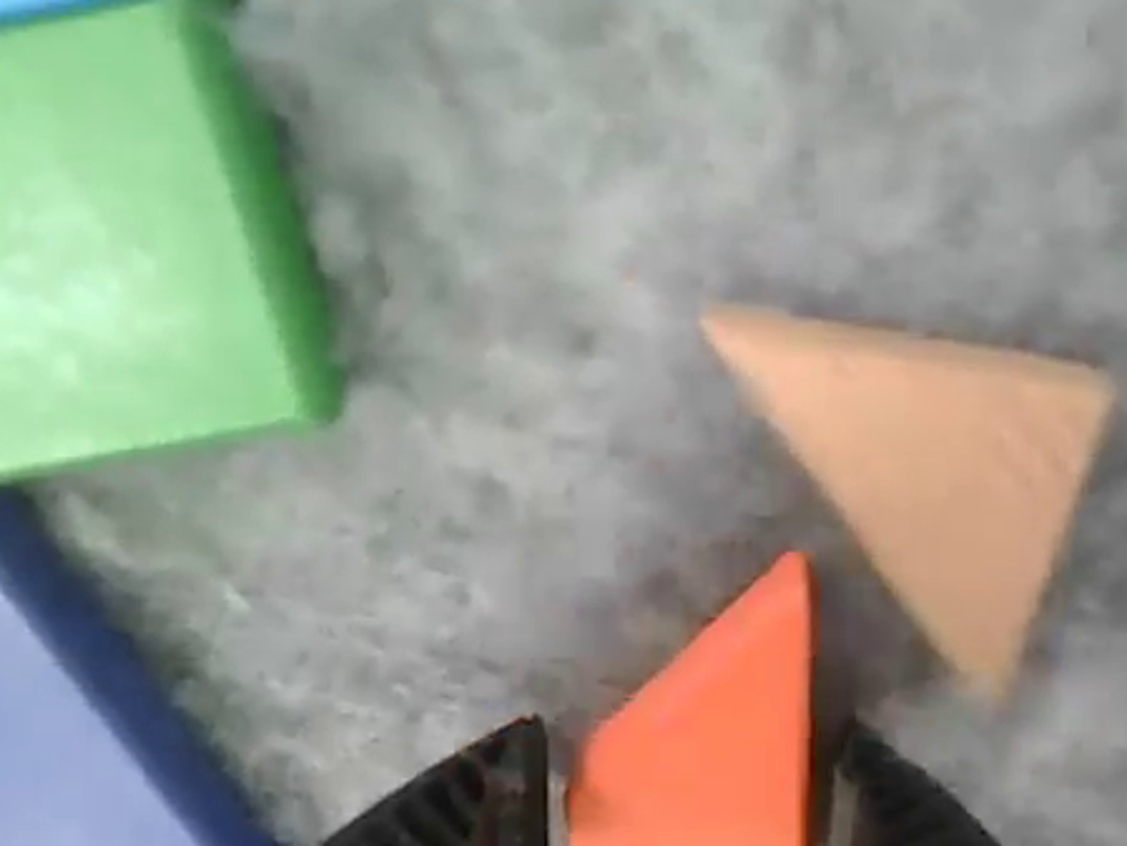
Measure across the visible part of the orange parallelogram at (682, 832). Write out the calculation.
Actual size ≈ 2.3 cm
Opposite edges: (570, 831), (804, 834)
Size in pixels = √((804 − 570)² + (834 − 831)²) = 234 px
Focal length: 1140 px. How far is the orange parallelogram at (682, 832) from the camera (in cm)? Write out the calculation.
Depth = focal length × actual size ÷ size in pixels = 1140 × 2.3 ÷ 234 = 11.2 cm
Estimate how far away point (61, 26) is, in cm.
8.4
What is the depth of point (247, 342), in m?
0.094
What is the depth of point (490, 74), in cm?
9.1
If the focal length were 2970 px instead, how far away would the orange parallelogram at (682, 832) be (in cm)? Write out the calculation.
Depth = focal length × actual size ÷ size in pixels = 2970 × 2.3 ÷ 234 = 29.2 cm
